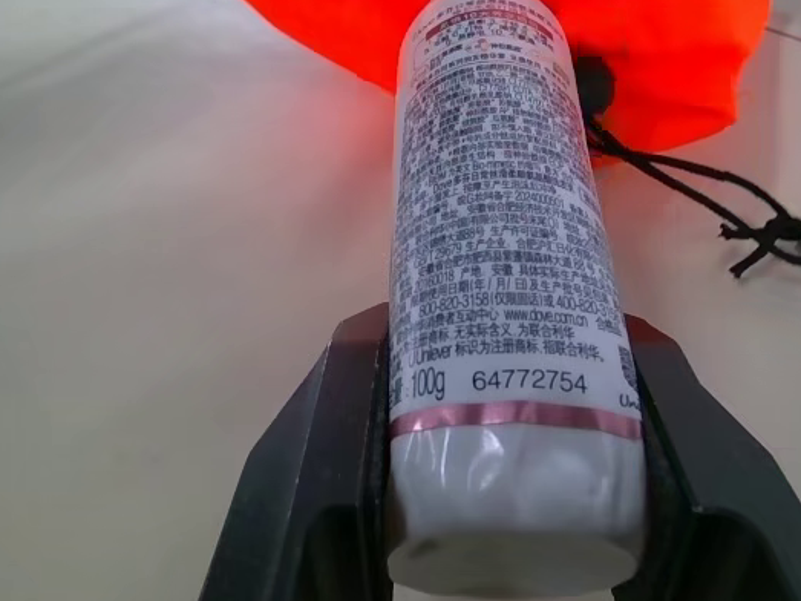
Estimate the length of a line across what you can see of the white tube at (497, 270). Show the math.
Actual size ≈ 2.7 cm
Endpoints: (392, 270), (610, 271)
Apparent size = √((610 - 392)² + (271 - 270)²) = 218 px
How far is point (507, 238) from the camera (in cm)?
6.9
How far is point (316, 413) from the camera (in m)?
0.063
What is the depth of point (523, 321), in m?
0.063
